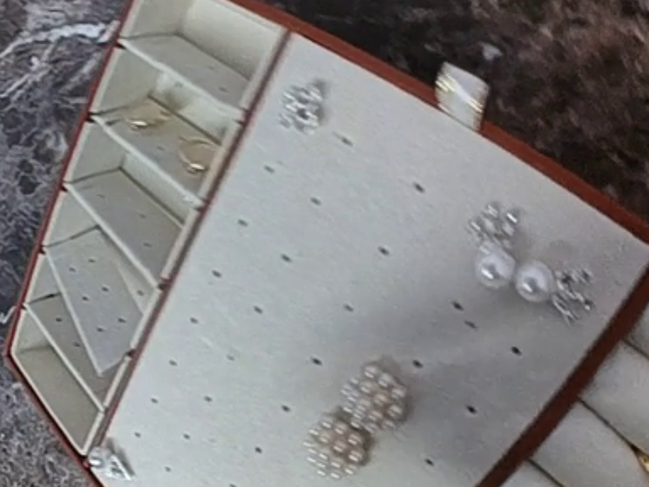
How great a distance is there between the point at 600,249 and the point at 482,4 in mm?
66

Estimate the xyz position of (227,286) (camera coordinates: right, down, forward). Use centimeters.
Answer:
(-2.3, 1.0, 13.6)

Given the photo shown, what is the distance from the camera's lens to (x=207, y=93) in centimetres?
13.9

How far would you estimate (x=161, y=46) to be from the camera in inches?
6.18

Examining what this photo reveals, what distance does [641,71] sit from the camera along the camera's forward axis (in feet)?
0.356

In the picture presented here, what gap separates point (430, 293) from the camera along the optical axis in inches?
4.35

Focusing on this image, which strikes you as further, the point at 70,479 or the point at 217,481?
the point at 70,479

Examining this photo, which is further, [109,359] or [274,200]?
[109,359]

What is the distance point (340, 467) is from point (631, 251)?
0.071m

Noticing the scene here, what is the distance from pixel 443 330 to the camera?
10.9 cm

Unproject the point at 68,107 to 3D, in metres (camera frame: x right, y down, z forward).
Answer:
(-0.099, -0.053, 0.205)

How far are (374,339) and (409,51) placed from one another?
6.9 cm

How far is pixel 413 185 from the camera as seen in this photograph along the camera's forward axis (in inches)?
4.38

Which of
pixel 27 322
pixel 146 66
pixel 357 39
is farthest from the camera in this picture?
pixel 27 322

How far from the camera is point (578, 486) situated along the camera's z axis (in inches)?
3.85

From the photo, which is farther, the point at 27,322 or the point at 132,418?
the point at 27,322

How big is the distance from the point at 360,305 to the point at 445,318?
18 millimetres

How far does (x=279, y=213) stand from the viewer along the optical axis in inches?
5.02

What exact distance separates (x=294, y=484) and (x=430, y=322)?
0.052m

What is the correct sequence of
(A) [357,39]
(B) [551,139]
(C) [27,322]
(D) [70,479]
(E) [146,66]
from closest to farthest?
(B) [551,139] → (A) [357,39] → (E) [146,66] → (C) [27,322] → (D) [70,479]

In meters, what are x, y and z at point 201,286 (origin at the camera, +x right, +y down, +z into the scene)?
(-0.030, 0.011, 0.140)

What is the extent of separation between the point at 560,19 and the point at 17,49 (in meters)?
0.223

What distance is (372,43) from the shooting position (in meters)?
0.141
